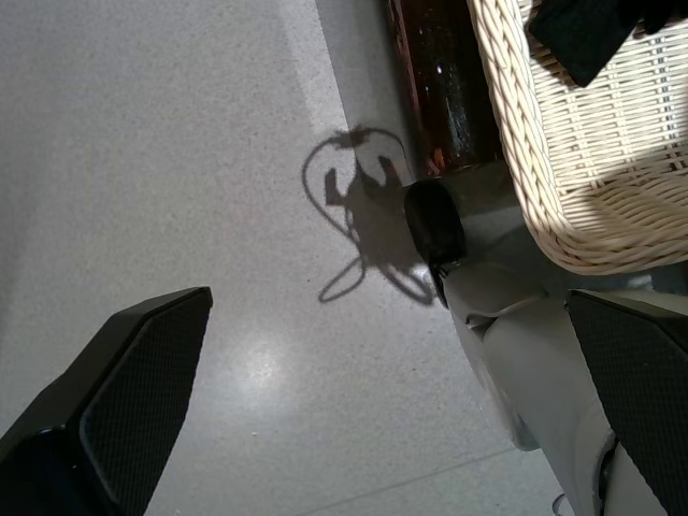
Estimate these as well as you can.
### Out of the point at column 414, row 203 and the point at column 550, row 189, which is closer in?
The point at column 550, row 189, it seems.

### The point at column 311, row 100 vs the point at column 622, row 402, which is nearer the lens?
The point at column 622, row 402 sits closer.

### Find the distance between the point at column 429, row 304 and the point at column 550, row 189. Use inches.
It comes to 15.6 inches.

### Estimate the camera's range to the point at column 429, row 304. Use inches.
The camera is 23.6 inches from the point at column 429, row 304.

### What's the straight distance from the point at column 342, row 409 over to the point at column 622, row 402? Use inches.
About 23.7 inches apart.

